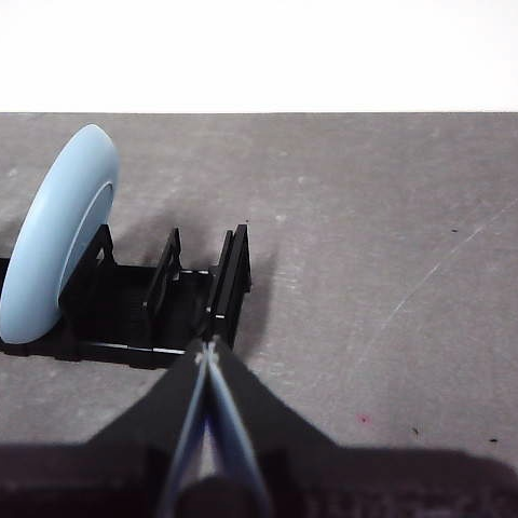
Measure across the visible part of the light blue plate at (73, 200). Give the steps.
Actual size ≈ 18.0 cm
Edges: (6, 341), (106, 135)
Apparent size = √((106 - 6)² + (341 - 135)²) = 229 px
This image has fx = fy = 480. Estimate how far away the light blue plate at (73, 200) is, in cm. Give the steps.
Distance = focal length · actual size / apparent size = 480 · 18.0 / 229 = 37.7 cm
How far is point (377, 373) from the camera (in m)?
0.405
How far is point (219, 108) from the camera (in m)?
0.815
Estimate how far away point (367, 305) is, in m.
0.462
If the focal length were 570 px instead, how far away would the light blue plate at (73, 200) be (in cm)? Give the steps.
Distance = focal length · actual size / apparent size = 570 · 18.0 / 229 = 44.8 cm
